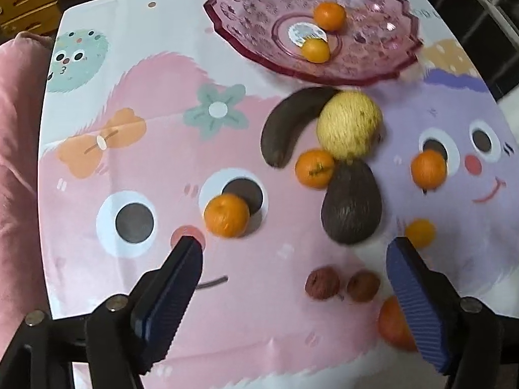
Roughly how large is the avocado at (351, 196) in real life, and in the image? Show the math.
Real span ≈ 7.7 cm
Edges: (351, 160), (351, 244)
Span in the image = 244 − 160 = 84 px
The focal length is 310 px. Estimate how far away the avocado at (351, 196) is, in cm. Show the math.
Depth = focal length × real span / span in the image = 310 × 7.7 / 84 = 28.4 cm
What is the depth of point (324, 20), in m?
0.389
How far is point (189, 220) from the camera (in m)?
0.285
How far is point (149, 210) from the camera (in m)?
0.281
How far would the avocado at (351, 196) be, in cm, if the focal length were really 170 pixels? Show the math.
Depth = focal length × real span / span in the image = 170 × 7.7 / 84 = 15.6 cm
